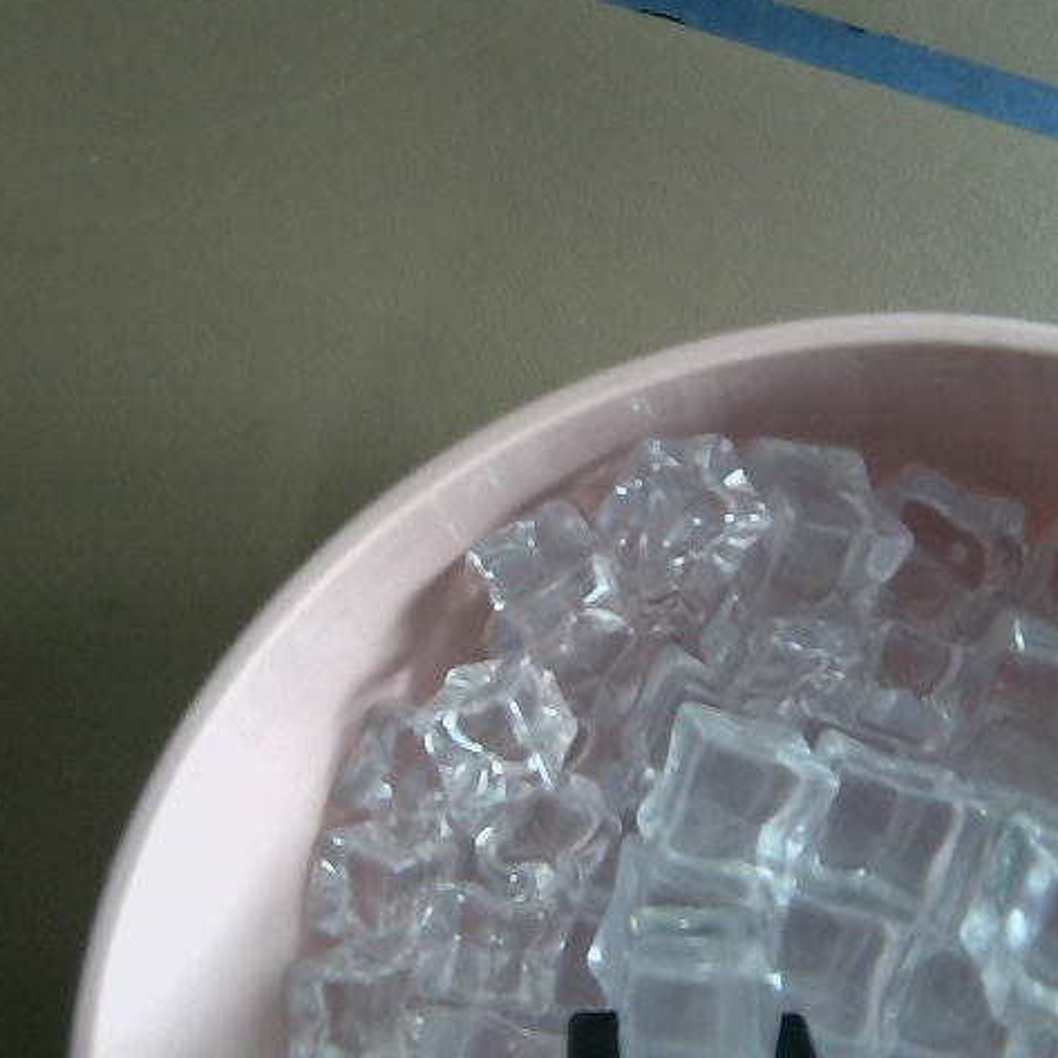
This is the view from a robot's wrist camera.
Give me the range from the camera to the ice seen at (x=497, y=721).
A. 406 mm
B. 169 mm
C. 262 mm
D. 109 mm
B
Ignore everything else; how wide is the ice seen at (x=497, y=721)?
22 mm
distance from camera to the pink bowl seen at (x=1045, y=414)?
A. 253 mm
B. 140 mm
B
